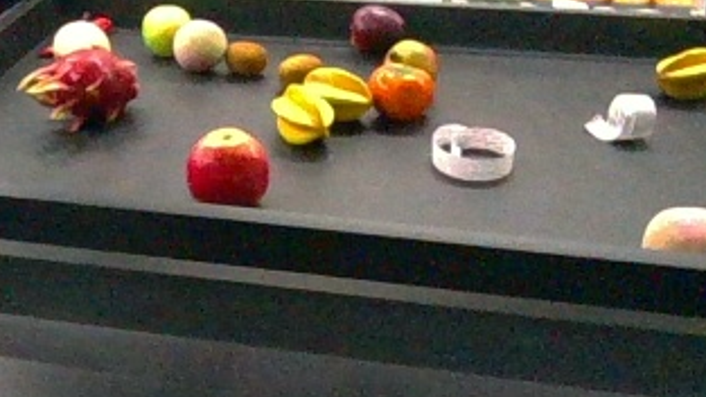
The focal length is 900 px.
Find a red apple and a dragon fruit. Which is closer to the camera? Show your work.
Red apple: pixel (226, 168), depth: about 99.5 cm
Dragon fruit: pixel (86, 84), depth: about 118.2 cm
Compare the depths: 99.5 < 118.2
Closer: red apple
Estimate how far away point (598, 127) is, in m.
1.167
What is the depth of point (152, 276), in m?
0.802
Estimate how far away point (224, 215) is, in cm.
88.0
